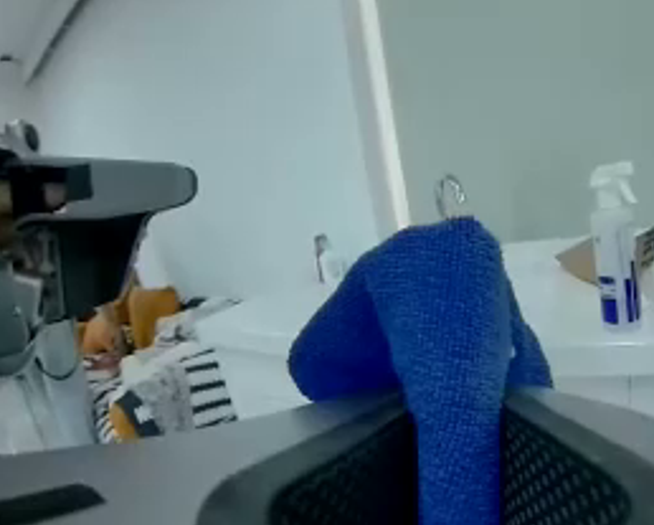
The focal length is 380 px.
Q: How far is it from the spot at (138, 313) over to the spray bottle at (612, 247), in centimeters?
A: 211 cm.
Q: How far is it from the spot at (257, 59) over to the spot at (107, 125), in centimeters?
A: 152 cm.
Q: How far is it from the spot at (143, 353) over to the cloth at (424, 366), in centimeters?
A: 161 cm.
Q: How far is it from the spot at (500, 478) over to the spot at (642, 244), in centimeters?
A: 66 cm.
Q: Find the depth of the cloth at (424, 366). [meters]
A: 0.09 m.
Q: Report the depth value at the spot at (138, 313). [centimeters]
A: 203 cm.
